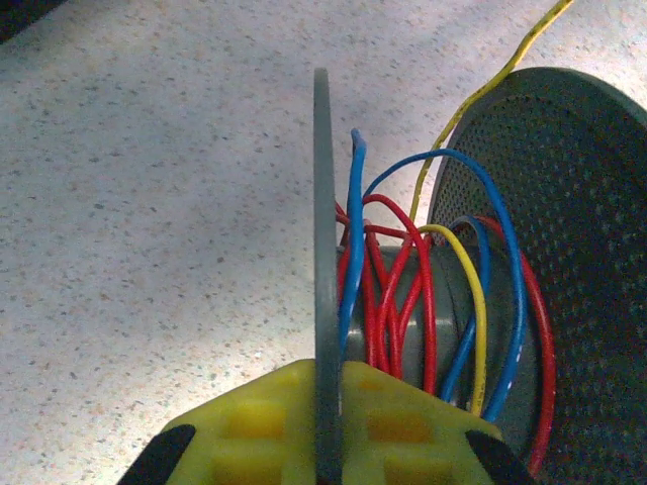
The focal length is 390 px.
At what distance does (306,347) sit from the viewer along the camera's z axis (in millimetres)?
248

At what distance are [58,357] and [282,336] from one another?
12.7 cm

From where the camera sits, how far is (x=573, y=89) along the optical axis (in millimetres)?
99

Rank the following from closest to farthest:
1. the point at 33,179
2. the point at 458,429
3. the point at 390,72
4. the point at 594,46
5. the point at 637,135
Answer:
the point at 458,429, the point at 637,135, the point at 33,179, the point at 390,72, the point at 594,46

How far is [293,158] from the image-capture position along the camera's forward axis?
0.245 meters

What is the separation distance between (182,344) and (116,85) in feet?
0.509

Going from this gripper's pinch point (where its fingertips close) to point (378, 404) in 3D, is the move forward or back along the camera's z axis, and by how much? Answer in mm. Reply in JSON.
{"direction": "back", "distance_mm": 22}

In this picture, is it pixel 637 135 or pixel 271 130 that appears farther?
pixel 271 130

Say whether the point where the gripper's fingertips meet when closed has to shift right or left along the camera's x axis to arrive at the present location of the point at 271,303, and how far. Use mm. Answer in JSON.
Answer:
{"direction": "left", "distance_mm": 33}

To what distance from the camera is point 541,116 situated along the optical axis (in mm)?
112

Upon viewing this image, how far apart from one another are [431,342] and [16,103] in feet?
0.811

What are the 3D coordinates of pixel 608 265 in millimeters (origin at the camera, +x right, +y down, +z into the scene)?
(67, 5, 91)

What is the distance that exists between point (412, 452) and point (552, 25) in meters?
0.327

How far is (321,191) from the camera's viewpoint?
0.064 metres

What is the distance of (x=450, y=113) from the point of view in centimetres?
26.5

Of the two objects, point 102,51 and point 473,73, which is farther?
point 473,73

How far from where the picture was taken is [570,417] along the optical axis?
0.333 ft

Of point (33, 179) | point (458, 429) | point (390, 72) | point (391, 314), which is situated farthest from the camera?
point (390, 72)

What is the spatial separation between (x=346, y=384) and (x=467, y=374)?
0.055m

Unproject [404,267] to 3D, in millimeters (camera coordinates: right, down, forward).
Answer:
(26, 8, 125)

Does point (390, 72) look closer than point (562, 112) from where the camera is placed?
No

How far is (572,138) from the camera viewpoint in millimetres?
102

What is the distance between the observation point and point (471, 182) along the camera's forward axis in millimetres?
150

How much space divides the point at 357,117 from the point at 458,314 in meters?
0.169

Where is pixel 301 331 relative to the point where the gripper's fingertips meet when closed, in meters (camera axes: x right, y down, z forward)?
(-0.015, 0.022, 0.154)

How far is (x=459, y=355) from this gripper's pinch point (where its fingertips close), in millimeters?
44

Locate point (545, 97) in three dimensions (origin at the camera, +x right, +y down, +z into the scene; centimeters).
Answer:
(6.2, -4.0, 10.8)
